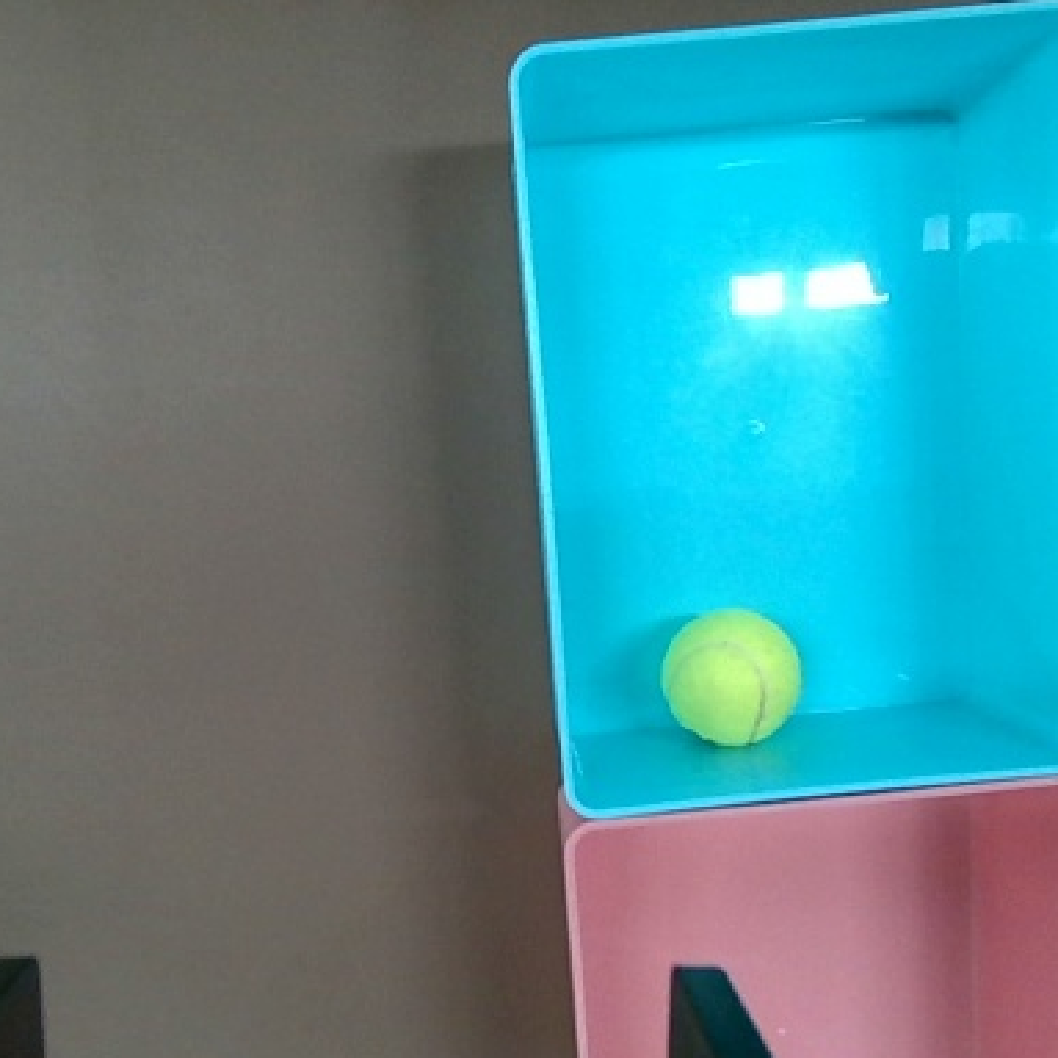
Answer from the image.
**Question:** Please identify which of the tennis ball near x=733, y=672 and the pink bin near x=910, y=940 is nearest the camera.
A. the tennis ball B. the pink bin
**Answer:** A. the tennis ball

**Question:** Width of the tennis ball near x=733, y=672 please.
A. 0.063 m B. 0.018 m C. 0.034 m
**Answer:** A. 0.063 m

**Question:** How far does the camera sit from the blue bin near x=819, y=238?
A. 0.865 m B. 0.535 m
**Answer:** B. 0.535 m

